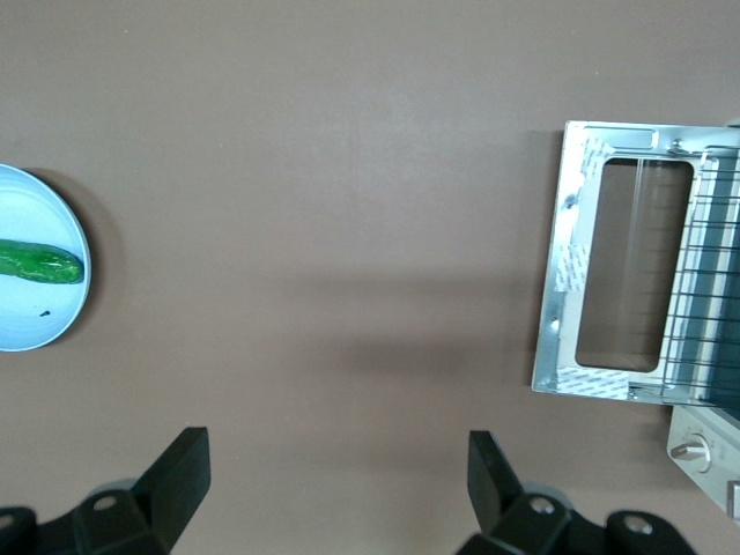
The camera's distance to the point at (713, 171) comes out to 441 mm.
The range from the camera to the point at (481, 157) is 495 mm.
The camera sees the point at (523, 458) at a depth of 551 mm.
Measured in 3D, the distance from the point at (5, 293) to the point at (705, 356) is 829 mm.
